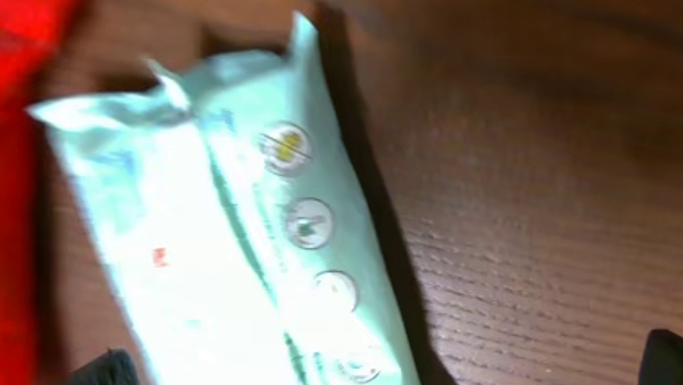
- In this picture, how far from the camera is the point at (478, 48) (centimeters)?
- about 14 centimeters
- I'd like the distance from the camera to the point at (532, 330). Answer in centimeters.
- about 14 centimeters
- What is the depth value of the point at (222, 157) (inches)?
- about 5 inches
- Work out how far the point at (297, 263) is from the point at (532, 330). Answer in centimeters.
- about 7 centimeters
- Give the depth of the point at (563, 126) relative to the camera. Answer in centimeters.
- about 13 centimeters
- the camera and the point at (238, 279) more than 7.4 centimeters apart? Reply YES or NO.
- YES
